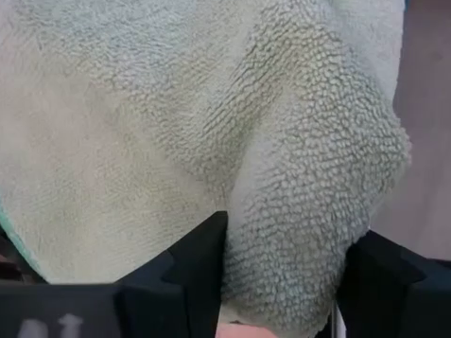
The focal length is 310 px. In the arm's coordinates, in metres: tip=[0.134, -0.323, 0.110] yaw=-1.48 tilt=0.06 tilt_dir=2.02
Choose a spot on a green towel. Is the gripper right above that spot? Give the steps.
Green towel: pixel (293, 215)
Where the gripper would land: (272, 224)
Error right in the picture ≈ 0.004 m
Error up in the picture ≈ 0.018 m
Picture right, in the arm's axes = (cos(yaw), sin(yaw)) = (cos(-1.48), sin(-1.48)) = (0.091, -0.996)
Picture up, in the arm's axes = (-sin(yaw), cos(yaw)) = (0.996, 0.091)
Move = error right × picture right + error up × picture up = 0.004 × (0.091, -0.996) + 0.018 × (0.996, 0.091) = (0.018, -0.002) m
New position = tip + move = (0.134, -0.323) + (0.018, -0.002) = (0.152, -0.325) m
Length of the move = √(0.018² + (-0.002)²) = 0.018 m
Lined up (within 0.02 m)? 0.018 < 0.02, so yes
